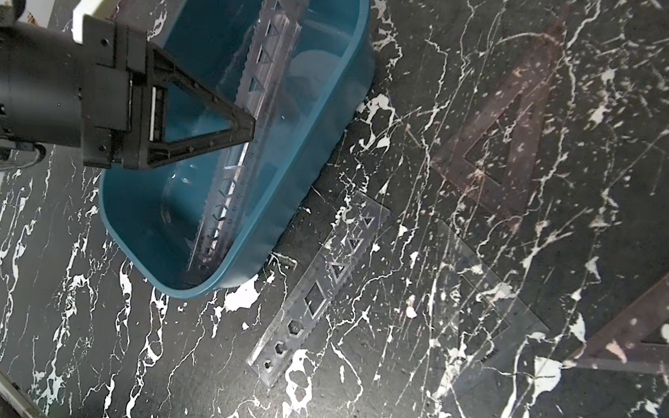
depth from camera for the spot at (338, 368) 25.5cm
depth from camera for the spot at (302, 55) 32.4cm
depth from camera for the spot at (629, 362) 20.2cm
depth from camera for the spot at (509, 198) 24.2cm
